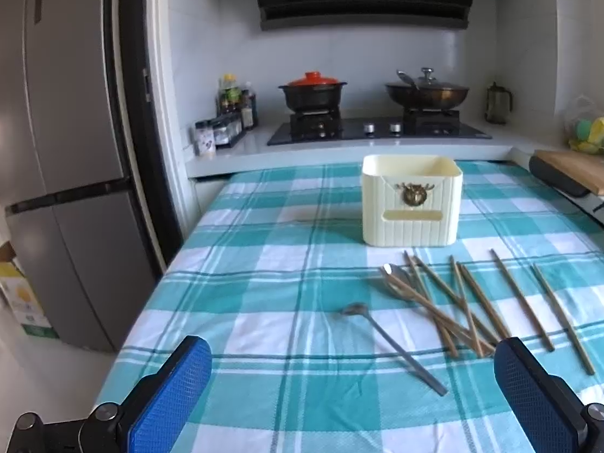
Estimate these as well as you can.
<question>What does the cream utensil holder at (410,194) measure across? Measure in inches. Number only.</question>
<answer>6.1</answer>
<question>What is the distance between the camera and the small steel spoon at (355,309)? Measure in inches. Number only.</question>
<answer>16.8</answer>
